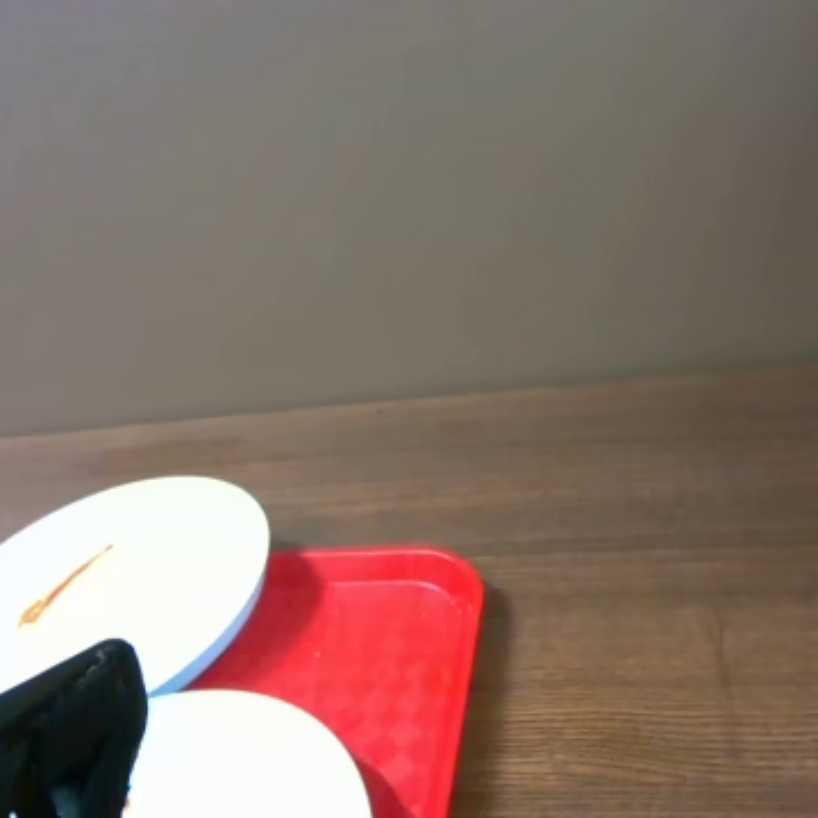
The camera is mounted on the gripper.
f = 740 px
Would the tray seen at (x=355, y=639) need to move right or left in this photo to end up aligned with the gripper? Right.
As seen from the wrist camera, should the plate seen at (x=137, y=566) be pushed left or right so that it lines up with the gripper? Right.
